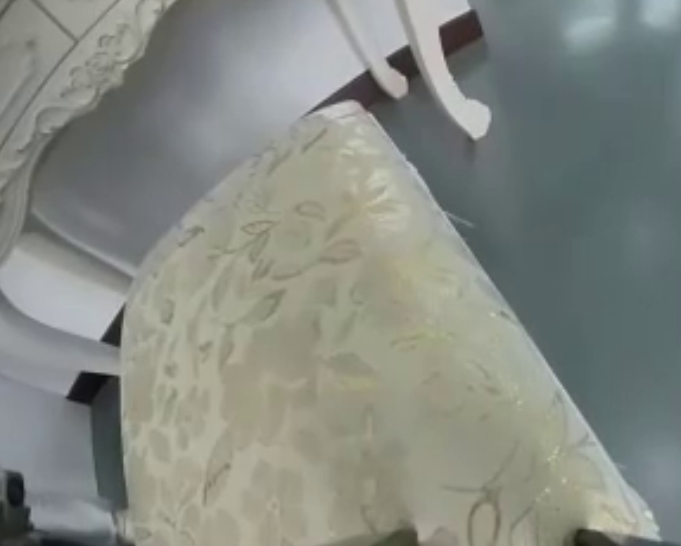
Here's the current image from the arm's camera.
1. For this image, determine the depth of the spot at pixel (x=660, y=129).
It's 55.4 cm away.
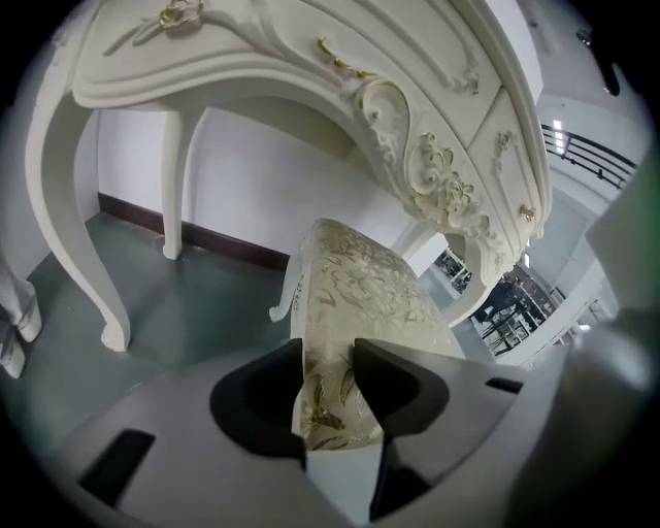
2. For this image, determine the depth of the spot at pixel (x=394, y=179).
It's 11.7 cm away.
